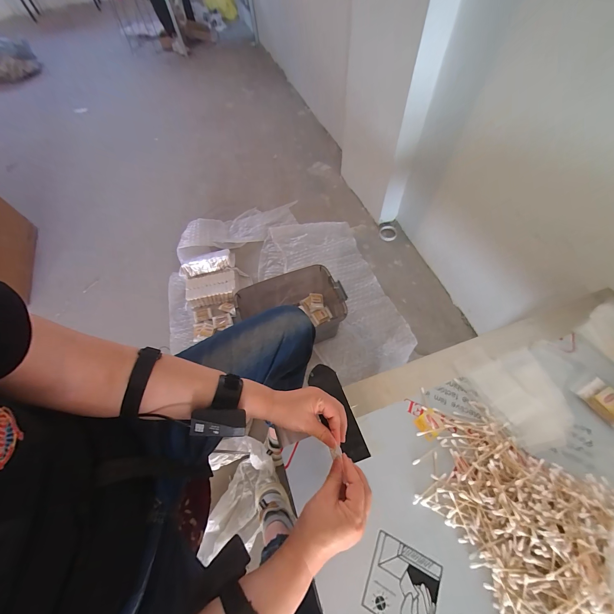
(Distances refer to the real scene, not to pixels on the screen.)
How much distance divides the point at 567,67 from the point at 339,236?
0.827m

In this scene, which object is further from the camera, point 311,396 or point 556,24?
point 556,24

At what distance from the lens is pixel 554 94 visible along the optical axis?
0.737 m

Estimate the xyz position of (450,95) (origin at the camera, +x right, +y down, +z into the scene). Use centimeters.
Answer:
(51.0, -75.3, 94.0)

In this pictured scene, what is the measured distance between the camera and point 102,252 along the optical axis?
1.433 meters

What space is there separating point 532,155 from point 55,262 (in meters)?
2.091

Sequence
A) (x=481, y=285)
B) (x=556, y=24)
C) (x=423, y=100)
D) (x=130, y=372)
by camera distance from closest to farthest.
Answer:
(x=130, y=372)
(x=556, y=24)
(x=423, y=100)
(x=481, y=285)

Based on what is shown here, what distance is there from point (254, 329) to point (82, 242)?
1.589m

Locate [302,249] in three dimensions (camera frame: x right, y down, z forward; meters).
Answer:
(-0.020, -0.277, 1.263)

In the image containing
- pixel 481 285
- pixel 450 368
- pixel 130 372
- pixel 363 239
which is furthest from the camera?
pixel 363 239

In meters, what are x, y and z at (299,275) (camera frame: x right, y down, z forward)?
(-0.029, -0.118, 1.004)

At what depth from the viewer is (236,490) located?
78.4cm

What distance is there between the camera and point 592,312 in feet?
1.786

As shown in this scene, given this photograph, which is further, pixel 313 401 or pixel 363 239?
pixel 363 239

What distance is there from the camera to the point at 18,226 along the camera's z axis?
1268 millimetres

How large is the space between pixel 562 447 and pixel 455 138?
0.967 meters

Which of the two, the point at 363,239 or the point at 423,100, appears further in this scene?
the point at 363,239

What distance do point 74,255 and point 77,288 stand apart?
14.15 inches

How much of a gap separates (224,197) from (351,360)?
3.648ft

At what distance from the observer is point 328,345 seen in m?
1.021

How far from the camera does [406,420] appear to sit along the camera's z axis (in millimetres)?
476

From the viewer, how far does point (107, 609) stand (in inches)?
10.46

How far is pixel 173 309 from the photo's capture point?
113.4cm
